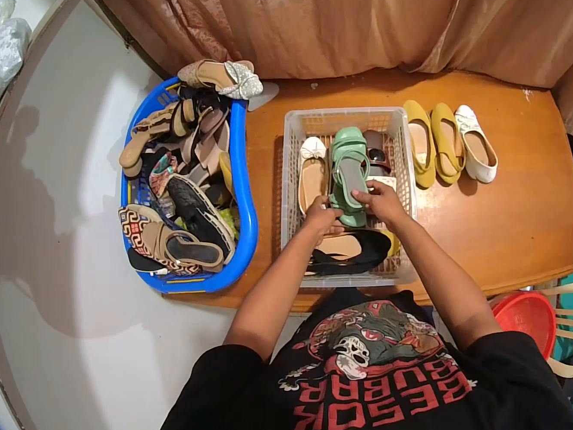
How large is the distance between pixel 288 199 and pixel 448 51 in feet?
2.107

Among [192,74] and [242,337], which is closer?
[242,337]

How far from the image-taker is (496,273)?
58.9cm

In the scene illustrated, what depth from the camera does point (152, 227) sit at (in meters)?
0.578

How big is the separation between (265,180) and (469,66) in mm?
824

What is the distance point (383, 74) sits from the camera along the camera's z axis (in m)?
0.759

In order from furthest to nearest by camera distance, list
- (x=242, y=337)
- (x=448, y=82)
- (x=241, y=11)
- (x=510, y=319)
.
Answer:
(x=510, y=319) > (x=448, y=82) > (x=241, y=11) > (x=242, y=337)

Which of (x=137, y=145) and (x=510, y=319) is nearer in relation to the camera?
(x=137, y=145)

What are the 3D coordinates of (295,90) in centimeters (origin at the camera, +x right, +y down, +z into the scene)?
(1.7, -41.3, 82.0)

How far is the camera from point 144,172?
643 millimetres

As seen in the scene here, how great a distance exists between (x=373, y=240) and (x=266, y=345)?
14.29 inches

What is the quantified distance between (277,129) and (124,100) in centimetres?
53.0

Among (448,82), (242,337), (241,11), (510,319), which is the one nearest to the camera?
(242,337)

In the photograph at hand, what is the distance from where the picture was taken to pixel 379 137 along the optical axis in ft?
2.285

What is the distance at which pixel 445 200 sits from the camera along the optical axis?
2.172 ft

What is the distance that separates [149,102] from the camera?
709mm

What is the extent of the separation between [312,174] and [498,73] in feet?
2.612

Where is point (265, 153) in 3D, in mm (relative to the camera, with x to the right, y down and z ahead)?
(-69, -189, 810)

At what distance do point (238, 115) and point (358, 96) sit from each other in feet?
1.331

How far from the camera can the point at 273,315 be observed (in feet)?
1.432

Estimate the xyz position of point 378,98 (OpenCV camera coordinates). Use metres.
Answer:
(0.283, -0.373, 0.749)

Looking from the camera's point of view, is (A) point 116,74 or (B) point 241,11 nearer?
(B) point 241,11

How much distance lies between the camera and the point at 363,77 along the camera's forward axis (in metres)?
0.770
